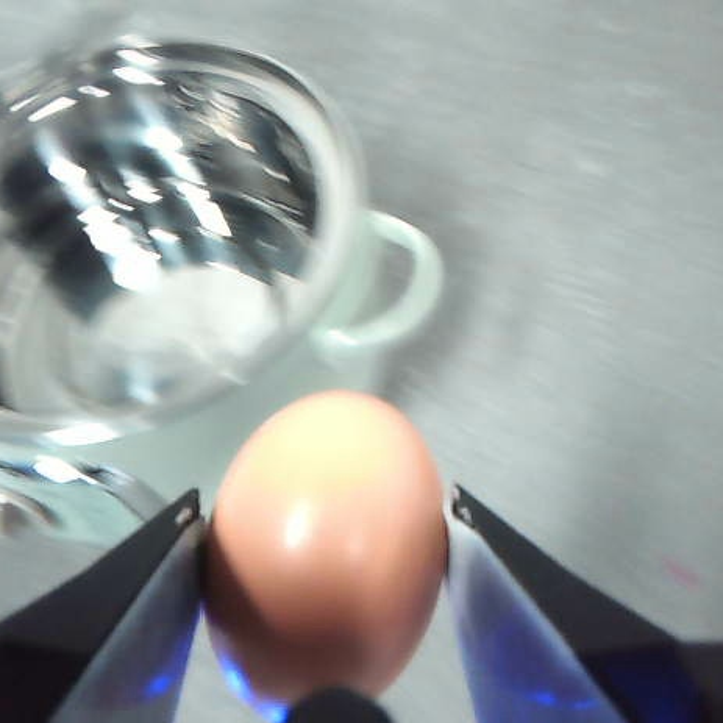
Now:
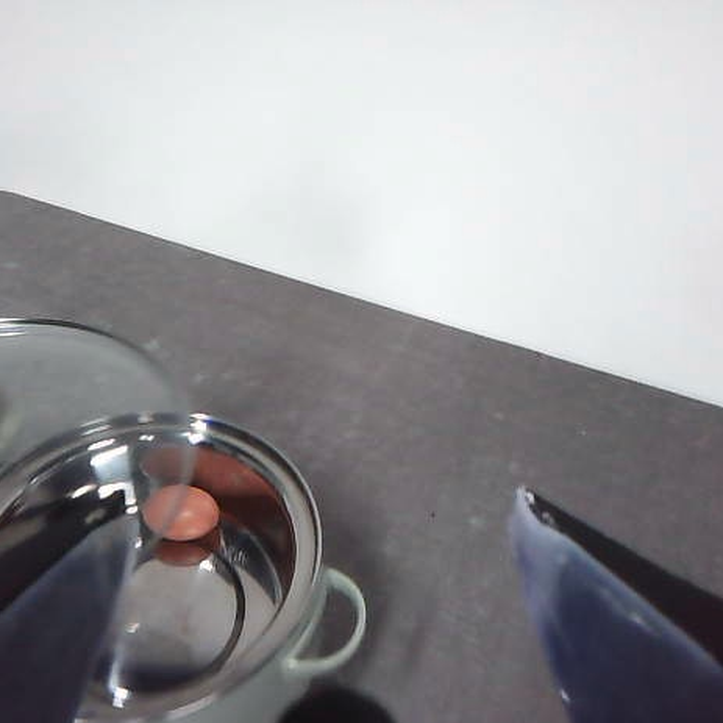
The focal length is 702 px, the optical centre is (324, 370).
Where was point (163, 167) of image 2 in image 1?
out of view
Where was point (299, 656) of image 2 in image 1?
[345, 331]
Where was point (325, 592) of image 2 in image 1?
[371, 245]
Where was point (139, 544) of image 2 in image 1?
[143, 245]
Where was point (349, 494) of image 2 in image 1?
[412, 160]
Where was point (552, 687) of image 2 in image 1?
[707, 352]
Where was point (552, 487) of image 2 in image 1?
[695, 108]
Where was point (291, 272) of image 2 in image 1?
out of view
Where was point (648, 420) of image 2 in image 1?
out of view
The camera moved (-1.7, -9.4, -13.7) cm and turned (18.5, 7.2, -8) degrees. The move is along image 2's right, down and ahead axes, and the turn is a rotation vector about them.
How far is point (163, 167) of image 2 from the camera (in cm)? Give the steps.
Same point in image 1: out of view, so can't triangulate
Depth ≈ 91.4 cm
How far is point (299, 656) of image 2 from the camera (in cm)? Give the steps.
Same point in image 1: (345, 331)
Lens distortion: small
With the camera's turn undone = (345, 331) rotated by (-18.5, -7.2, 8) degrees = (244, 559)
Shift in y = 559 - 656 = -97 px
Pixels from centre = 559 - 370 = 189 px
Depth = (focal length * move down - pixels from centre * move ahead) / shift = (702 * (-9.4) - 189 * (-13.7)) / (-97) = (-6598.8 - (-2589.3)) / (-97) = -4009.5 / (-97) = 41.3 cm
